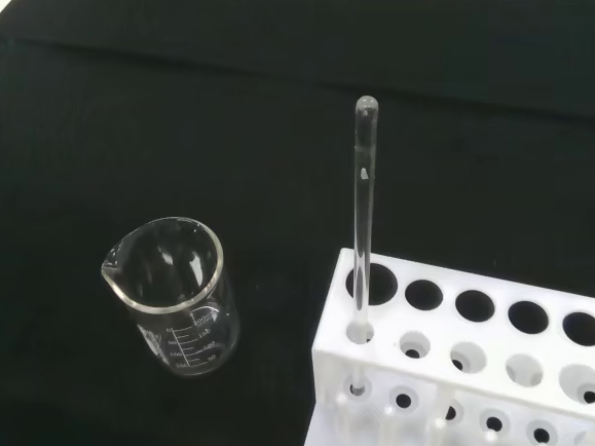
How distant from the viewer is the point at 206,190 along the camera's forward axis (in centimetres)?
53.3

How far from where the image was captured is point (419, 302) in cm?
37.1

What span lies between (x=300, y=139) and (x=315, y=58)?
0.11 m

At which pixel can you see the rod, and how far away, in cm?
(362,218), 27.5 cm

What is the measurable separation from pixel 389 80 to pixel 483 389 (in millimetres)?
355

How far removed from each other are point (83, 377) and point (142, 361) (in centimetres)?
4.0

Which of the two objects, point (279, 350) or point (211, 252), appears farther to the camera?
point (279, 350)

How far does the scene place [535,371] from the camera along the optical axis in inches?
13.21

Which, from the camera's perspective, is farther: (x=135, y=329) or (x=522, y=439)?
(x=135, y=329)

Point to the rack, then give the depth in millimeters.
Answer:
(475, 361), 346 millimeters

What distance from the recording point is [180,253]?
0.41 m

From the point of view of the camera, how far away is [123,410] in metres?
0.42

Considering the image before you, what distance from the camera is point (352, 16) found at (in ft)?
2.18

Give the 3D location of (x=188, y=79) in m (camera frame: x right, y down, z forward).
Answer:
(-0.107, -0.142, 0.619)

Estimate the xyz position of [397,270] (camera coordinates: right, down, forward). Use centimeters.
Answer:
(5.9, 2.8, 37.3)

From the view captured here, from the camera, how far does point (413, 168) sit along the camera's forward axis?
1.758 ft

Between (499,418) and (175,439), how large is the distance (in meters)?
0.21

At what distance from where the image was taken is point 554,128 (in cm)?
55.4

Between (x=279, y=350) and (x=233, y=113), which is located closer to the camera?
(x=279, y=350)
